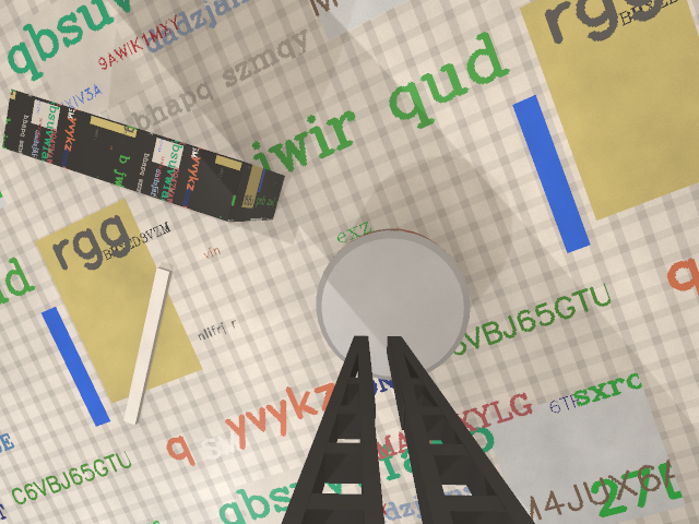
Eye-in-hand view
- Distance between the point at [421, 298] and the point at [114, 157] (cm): 16.8 cm
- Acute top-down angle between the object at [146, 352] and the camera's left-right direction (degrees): 73 degrees
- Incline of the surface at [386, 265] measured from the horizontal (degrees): 0 degrees
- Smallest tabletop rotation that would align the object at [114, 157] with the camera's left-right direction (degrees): 17 degrees
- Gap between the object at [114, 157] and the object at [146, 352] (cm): 5.4 cm
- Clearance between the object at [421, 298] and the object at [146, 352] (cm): 10.6 cm
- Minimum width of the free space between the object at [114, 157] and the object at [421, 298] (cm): 4.8 cm
